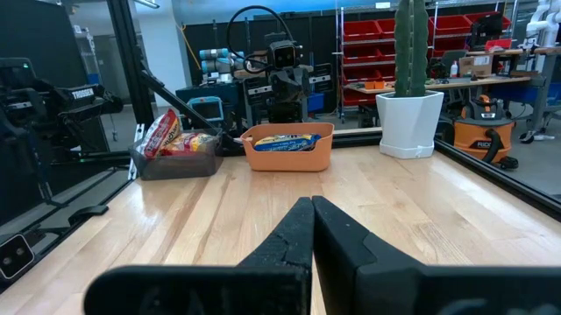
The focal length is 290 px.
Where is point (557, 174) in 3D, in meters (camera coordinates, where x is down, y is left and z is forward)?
(0.128, -2.233, 2.269)

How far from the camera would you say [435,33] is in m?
4.13

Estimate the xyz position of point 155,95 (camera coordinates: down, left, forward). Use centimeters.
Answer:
(-16.4, 32.7, 73.0)

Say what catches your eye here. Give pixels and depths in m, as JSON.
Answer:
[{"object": "orange bowl", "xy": [287, 148], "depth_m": 0.607}]

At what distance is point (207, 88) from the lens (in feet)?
8.97

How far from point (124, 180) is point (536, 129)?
389.6 centimetres

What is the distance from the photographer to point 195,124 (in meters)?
0.78

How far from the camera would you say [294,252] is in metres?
0.06

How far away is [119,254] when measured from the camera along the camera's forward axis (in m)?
0.39

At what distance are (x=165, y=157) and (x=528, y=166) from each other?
9.969 feet

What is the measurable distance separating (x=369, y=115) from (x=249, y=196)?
107.10 inches

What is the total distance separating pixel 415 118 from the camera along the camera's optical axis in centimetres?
59.8

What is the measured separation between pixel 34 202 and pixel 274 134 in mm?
2993

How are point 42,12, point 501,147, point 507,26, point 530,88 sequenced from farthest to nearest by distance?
1. point 507,26
2. point 530,88
3. point 42,12
4. point 501,147

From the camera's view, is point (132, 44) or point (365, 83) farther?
point (365, 83)

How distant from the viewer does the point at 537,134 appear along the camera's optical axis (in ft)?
10.20

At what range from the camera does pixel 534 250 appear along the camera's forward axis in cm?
32.8

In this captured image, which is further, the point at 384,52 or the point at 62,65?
the point at 384,52
